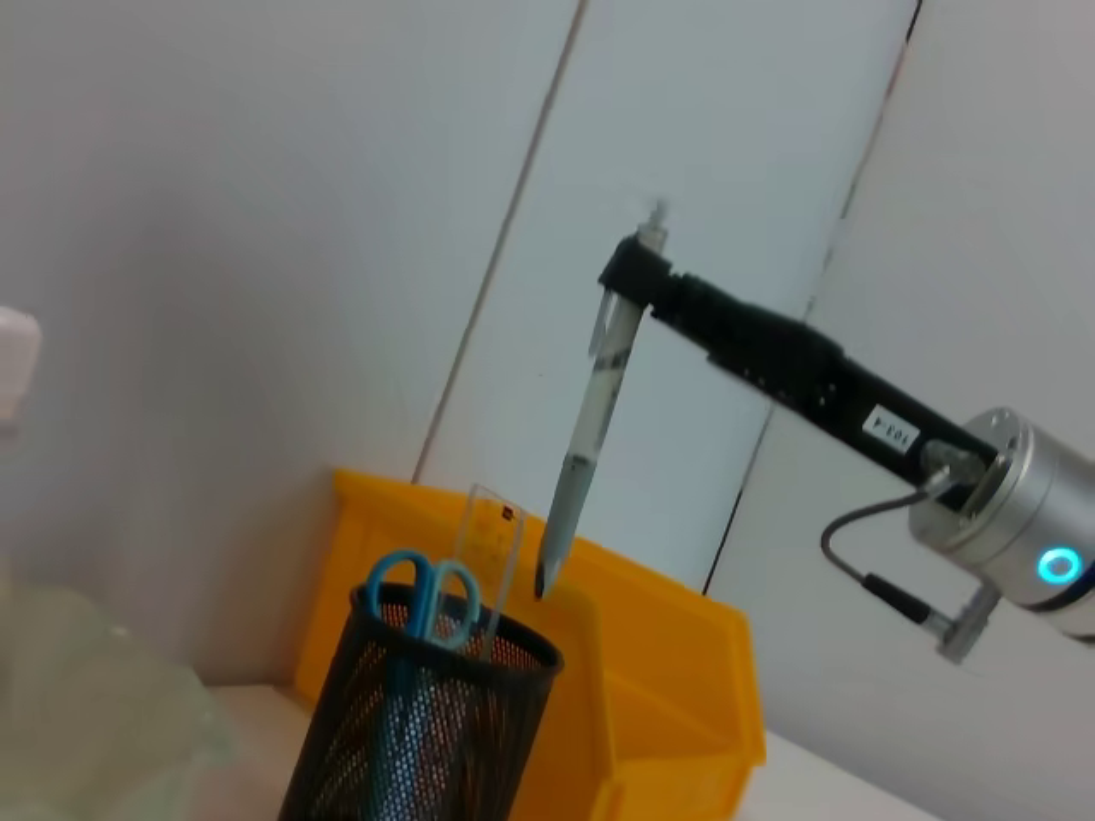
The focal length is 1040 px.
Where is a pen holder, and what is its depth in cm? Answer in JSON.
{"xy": [420, 727], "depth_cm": 35.1}
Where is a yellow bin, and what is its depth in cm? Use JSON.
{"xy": [676, 693], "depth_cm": 54.4}
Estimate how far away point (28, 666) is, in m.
0.387
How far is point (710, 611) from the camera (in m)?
0.544
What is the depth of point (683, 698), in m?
0.541
